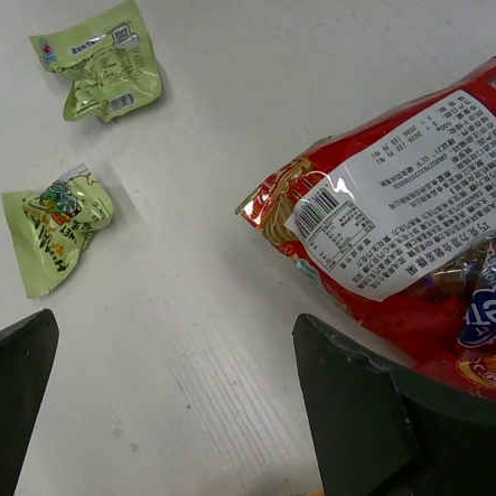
**Question:** How far are the pincers' tips from the small green packet located at x=104, y=53?
**Answer:** approx. 26.8 centimetres

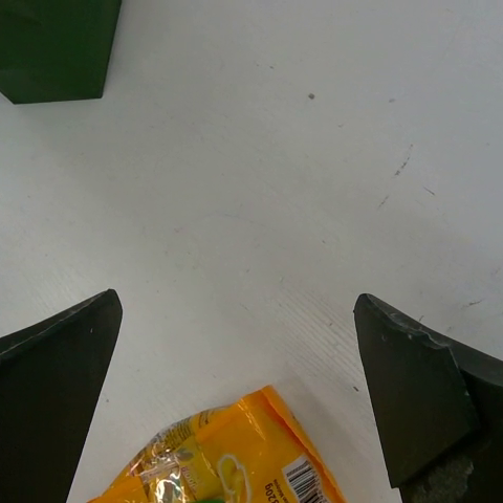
**Question:** How far are the pincers' tips from the yellow packet located at x=247, y=453?
**Answer:** approx. 13.6 centimetres

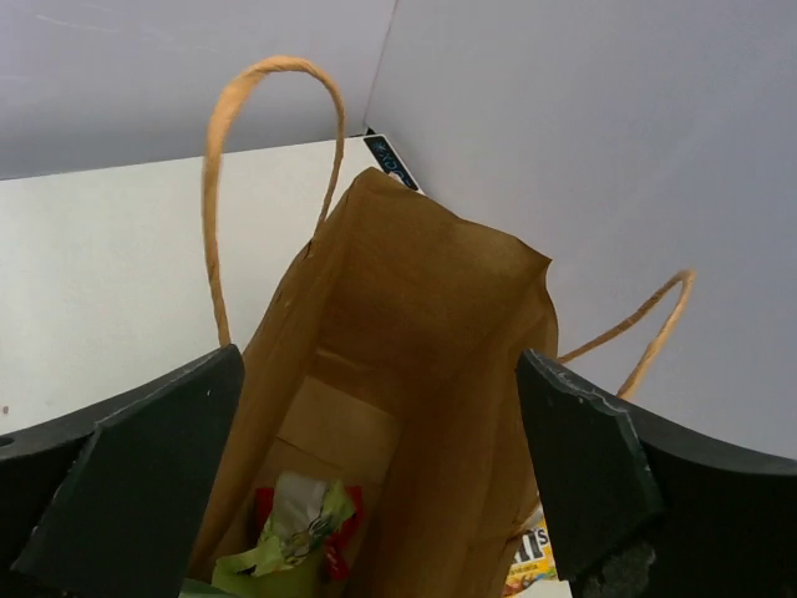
**Question:** How far are the pincers' tips from the bag located at x=396, y=327?
**Answer:** approx. 21.7 centimetres

